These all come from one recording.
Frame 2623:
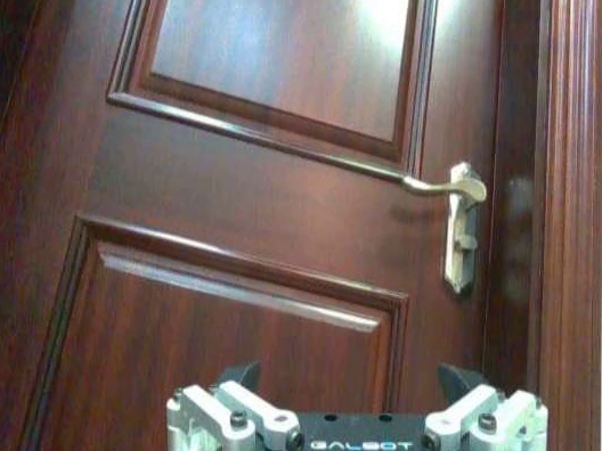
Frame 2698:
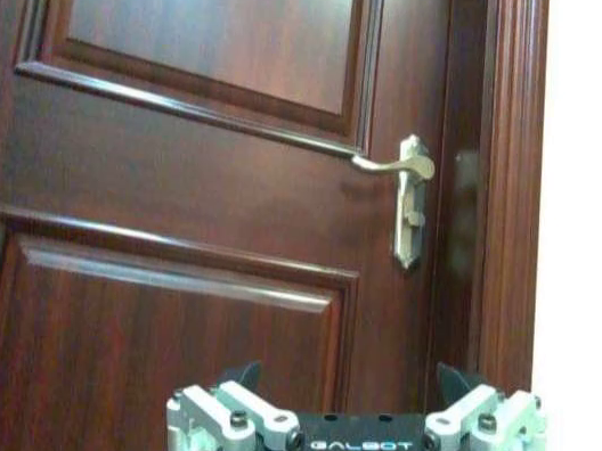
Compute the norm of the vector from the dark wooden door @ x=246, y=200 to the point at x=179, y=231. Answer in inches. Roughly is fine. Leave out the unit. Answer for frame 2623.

4

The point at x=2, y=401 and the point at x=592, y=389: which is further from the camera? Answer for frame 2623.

point at x=2, y=401

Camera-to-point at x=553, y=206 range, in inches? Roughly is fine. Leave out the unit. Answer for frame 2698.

18

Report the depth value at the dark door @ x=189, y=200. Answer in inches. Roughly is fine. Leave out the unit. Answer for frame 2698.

19

